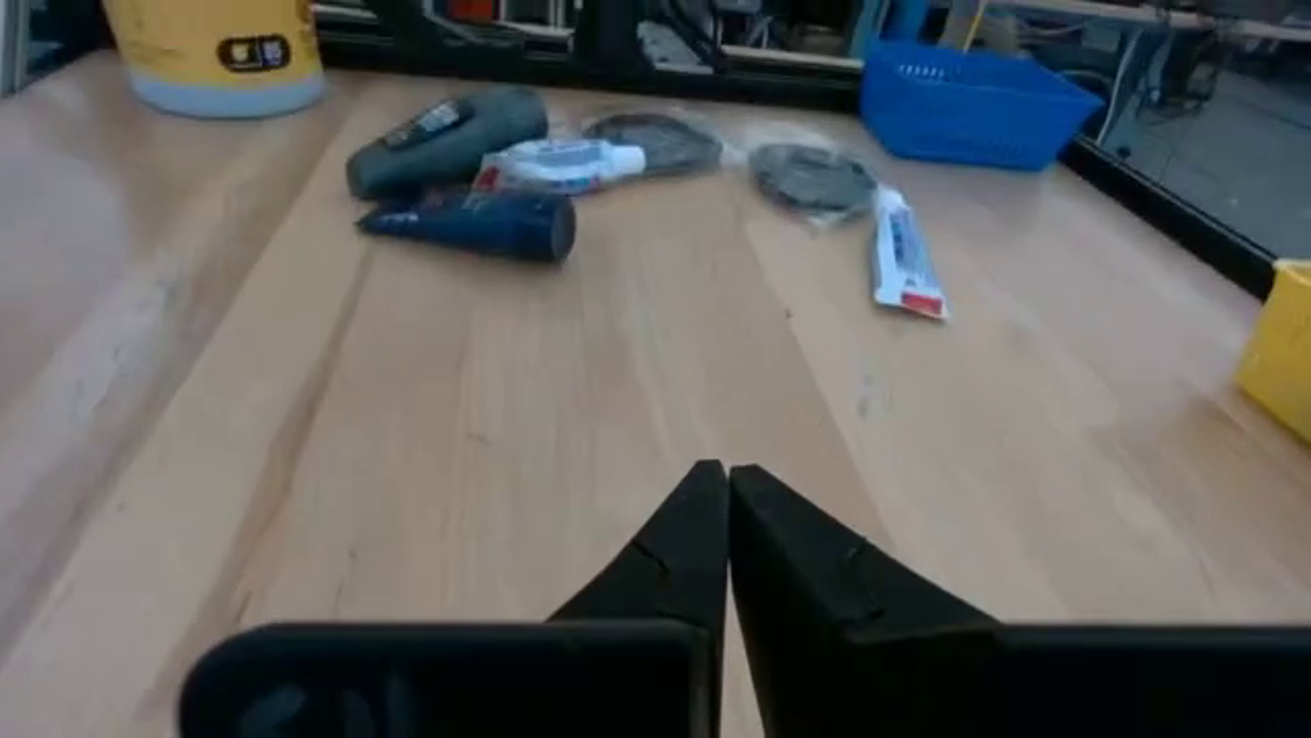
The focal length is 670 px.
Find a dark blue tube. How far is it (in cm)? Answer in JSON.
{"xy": [476, 222], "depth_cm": 30.7}
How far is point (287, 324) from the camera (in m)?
0.262
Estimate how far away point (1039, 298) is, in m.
0.359
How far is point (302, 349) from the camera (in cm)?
25.1
